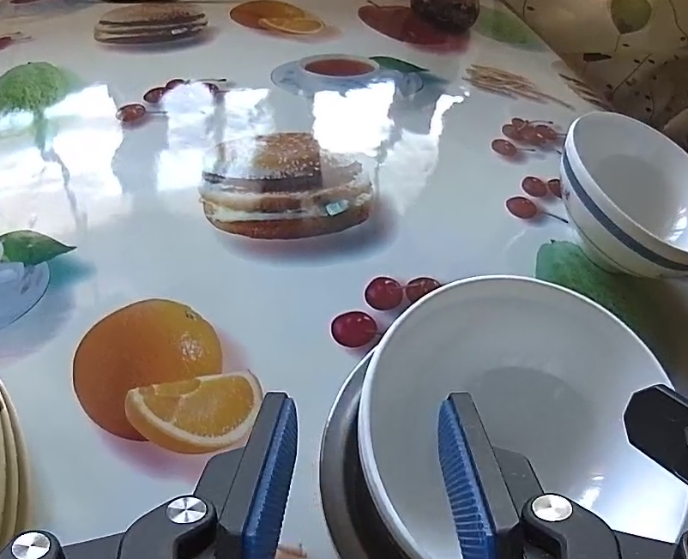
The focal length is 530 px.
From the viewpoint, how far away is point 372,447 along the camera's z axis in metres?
0.127

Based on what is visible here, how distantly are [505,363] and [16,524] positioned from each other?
17.6 cm

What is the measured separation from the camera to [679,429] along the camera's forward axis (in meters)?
0.114

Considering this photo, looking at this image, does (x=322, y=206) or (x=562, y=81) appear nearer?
(x=322, y=206)

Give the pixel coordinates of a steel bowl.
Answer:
[340, 471]

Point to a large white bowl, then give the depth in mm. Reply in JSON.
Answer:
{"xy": [538, 386], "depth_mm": 165}

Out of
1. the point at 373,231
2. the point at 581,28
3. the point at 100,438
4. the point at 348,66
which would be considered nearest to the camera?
the point at 100,438

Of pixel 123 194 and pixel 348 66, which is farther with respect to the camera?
pixel 348 66

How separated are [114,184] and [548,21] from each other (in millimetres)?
528

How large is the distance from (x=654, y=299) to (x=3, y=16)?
0.561m

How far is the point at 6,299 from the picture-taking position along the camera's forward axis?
0.684 feet

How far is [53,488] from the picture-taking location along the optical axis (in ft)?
0.548

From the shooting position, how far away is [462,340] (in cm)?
16.4

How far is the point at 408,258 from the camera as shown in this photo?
0.264m

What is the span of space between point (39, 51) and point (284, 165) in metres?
0.232

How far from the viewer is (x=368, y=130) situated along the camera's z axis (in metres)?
0.322

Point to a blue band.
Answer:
[615, 233]

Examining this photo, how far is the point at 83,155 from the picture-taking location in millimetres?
270

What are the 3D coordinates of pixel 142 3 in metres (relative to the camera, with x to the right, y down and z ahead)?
(-0.178, -0.240, 0.392)

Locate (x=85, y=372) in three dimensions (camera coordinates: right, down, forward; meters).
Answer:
(-0.107, 0.039, 0.198)
